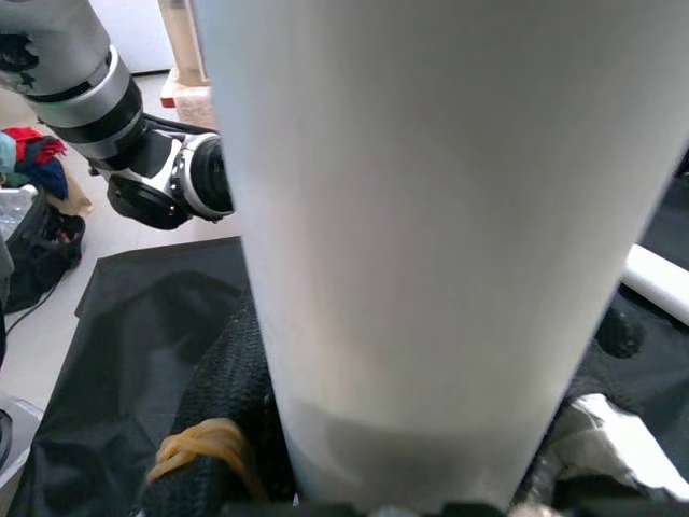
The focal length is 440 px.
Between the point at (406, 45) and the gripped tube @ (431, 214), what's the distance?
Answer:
Approx. 16 millimeters.
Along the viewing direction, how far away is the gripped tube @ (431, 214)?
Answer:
Approx. 45 millimeters.
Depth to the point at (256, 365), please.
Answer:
Approx. 66 millimeters.
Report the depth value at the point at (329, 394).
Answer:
Approx. 63 millimeters.
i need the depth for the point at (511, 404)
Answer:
Approx. 62 millimeters.
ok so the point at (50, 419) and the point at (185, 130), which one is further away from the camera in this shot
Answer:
The point at (185, 130).
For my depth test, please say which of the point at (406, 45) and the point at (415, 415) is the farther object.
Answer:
The point at (415, 415).
